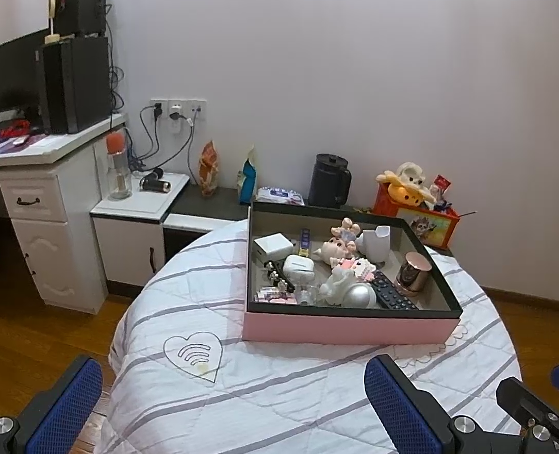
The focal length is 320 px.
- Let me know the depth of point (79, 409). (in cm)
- I'd say 7.2cm.
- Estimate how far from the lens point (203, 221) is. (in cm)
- That's 112.6cm.
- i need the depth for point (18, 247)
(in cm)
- Looks like 142.6cm.
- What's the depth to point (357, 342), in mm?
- Somewhere near 355mm.
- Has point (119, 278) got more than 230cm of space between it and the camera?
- No
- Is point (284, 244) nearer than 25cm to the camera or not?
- No
